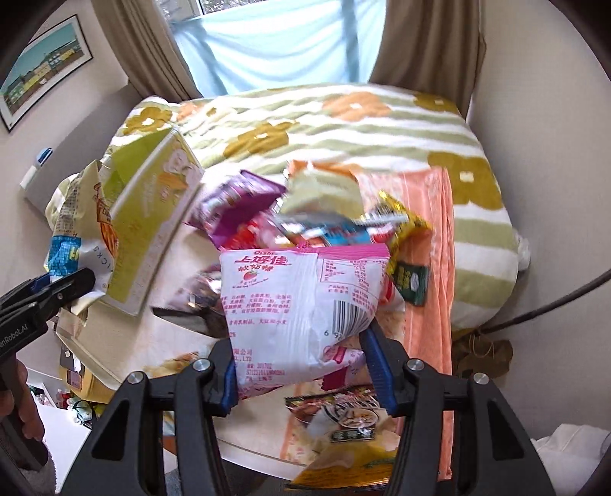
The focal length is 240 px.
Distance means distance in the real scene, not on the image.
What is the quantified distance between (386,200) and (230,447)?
0.367 metres

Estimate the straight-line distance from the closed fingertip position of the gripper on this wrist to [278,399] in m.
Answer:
0.146

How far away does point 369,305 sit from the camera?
0.098 metres

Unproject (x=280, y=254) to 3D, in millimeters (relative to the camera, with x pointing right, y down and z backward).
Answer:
(-12, -3, -108)

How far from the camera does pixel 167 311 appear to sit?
7.30 inches

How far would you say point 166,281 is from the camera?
1.025 feet

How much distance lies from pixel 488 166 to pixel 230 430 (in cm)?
90.0

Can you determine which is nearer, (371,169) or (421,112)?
(371,169)

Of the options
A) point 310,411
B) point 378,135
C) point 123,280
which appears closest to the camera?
point 310,411

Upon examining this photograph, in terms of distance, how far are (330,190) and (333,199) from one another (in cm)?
1.2

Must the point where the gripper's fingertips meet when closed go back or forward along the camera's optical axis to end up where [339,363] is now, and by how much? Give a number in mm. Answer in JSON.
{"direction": "back", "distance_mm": 39}

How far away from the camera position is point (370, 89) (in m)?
0.844

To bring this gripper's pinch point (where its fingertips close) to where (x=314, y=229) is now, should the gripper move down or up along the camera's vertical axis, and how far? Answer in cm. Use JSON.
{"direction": "up", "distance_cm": 6.4}

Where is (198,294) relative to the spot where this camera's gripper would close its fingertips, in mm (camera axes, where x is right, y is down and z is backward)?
(-99, -6, -66)

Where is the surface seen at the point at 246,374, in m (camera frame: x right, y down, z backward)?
(-0.024, 0.046, -0.085)

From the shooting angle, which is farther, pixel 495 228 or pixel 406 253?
pixel 495 228

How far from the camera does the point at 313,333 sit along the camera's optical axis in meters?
0.090

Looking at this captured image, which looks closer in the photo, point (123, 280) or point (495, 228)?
point (123, 280)

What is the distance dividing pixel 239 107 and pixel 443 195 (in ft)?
3.506

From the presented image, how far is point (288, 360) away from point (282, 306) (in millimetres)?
22

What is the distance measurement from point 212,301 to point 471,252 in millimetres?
529

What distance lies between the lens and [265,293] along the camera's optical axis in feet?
0.317

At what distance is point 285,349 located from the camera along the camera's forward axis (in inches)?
3.47

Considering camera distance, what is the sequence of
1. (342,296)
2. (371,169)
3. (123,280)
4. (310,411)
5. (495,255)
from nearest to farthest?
1. (342,296)
2. (310,411)
3. (123,280)
4. (495,255)
5. (371,169)

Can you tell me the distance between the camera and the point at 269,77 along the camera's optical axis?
1.152 meters

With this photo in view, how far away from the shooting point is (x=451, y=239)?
0.228m

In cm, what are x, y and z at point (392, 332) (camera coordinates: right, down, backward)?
(9.6, 7.9, -23.6)
